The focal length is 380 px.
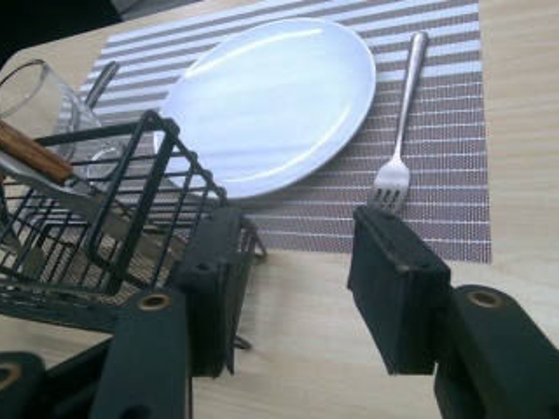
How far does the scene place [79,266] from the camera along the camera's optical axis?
31.9cm

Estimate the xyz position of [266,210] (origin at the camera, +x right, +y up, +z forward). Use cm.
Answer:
(-1.0, -0.1, 28.7)

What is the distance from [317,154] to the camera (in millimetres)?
285

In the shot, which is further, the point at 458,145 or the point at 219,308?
the point at 458,145

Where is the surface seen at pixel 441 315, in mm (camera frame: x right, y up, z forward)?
(31, -20, 74)

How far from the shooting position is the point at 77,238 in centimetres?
33.8

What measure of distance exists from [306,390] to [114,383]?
0.187 meters

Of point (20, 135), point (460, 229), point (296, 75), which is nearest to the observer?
point (20, 135)

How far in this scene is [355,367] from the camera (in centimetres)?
21.5

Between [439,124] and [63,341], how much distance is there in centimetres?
32.9

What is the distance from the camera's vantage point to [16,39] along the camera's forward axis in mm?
1325

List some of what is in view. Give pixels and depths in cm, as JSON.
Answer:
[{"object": "fork", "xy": [400, 131], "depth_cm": 27.7}]

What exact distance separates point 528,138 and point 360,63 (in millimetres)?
135

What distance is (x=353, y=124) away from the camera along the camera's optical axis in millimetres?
282

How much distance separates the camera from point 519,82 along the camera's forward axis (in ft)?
0.892

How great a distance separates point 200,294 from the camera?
0.076 m

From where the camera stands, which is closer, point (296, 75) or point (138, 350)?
point (138, 350)

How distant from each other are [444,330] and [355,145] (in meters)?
0.229
